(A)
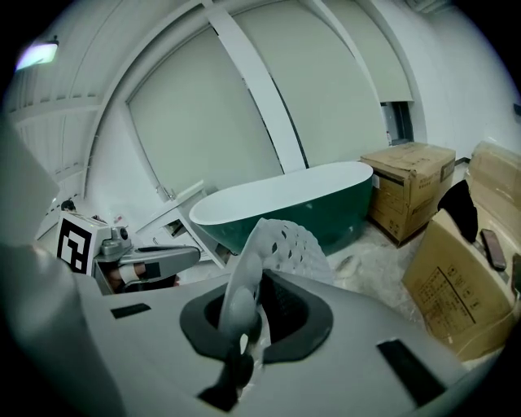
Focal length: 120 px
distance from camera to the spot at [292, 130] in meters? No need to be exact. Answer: 0.91m
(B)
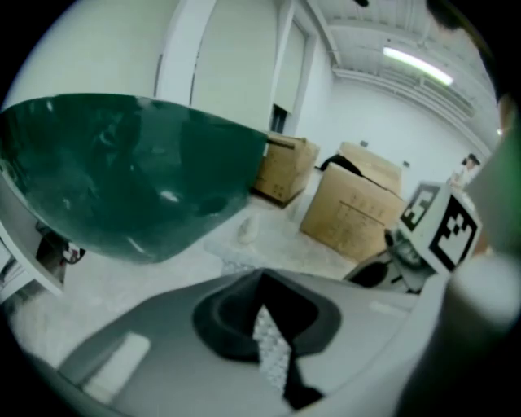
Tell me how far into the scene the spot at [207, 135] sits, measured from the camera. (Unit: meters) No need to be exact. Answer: 0.31m
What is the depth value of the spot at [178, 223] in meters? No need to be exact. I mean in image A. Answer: 1.14m
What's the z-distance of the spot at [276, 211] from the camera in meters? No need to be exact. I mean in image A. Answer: 0.54m
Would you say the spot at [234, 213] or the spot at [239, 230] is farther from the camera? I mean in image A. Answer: the spot at [234, 213]
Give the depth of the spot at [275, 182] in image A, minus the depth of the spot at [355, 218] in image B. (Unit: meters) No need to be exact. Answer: 0.53m
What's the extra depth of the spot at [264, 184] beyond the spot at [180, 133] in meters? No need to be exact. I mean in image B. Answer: 0.72m
